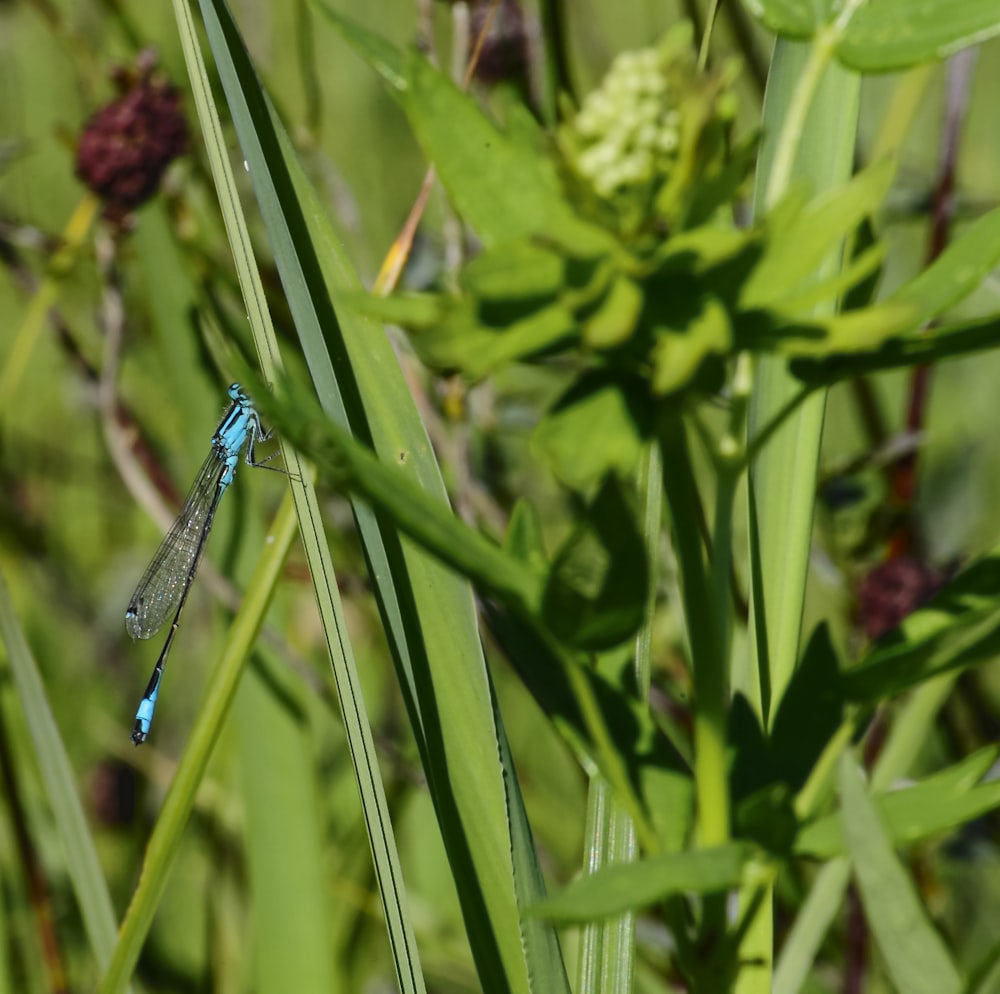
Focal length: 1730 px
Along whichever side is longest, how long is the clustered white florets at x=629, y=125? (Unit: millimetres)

About 13 mm.

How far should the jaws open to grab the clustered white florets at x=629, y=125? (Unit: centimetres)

About 1 cm.

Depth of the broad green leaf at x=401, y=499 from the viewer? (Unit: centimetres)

About 15 cm.

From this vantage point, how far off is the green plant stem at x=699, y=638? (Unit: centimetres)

About 16 cm.

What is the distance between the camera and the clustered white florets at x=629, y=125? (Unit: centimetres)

About 15 cm.

